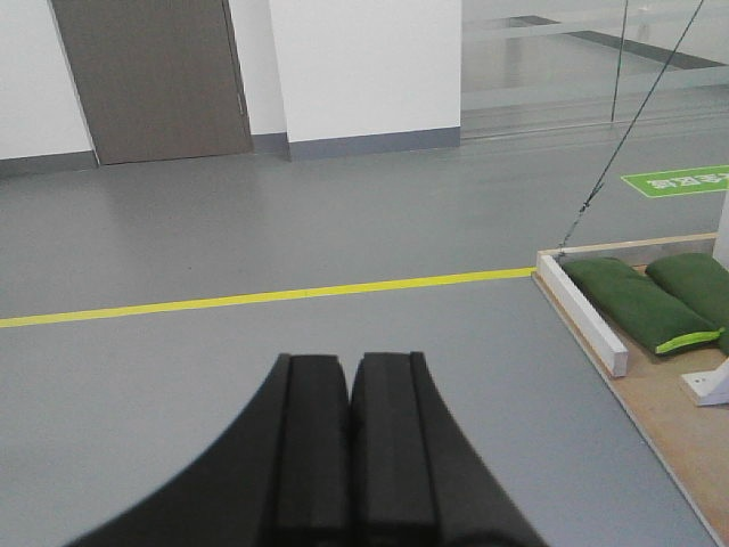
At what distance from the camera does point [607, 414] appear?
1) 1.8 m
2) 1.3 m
2
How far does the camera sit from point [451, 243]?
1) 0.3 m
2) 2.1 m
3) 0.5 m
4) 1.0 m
2
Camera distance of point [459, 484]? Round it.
0.1 m
